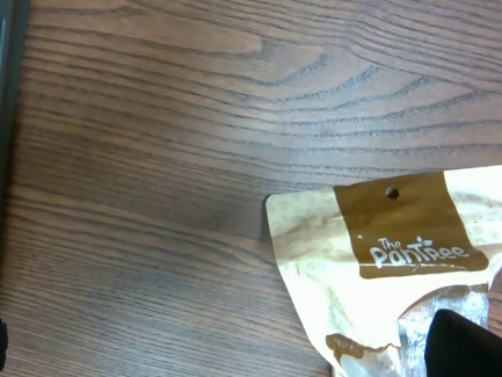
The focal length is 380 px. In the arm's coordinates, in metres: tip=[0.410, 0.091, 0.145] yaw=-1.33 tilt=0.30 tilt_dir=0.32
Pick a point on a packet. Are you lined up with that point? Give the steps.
Packet: at (395, 245)
Going straight down, the gripper lands at: (212, 215)
Gap right in the picture ≈ 0.105 m
Gap up in the picture ≈ -0.010 m
Picture right, in the arm's axes = (cos(yaw), sin(yaw)) = (cos(-1.33), sin(-1.33)) = (0.238, -0.971)
Picture up, in the arm's axes = (-sin(yaw), cos(yaw)) = (0.971, 0.238)
Move = gap right × picture right + gap up × picture up = 0.105 × (0.238, -0.971) + (-0.010) × (0.971, 0.238) = (0.015, -0.104) m
Goal = tip + move = (0.410, 0.091) + (0.015, -0.104) = (0.425, -0.013) m
Length of the move = √(0.015² + (-0.104)²) = 0.105 m
Lined up (within 0.02 m)? 0.105 ≥ 0.02, so no
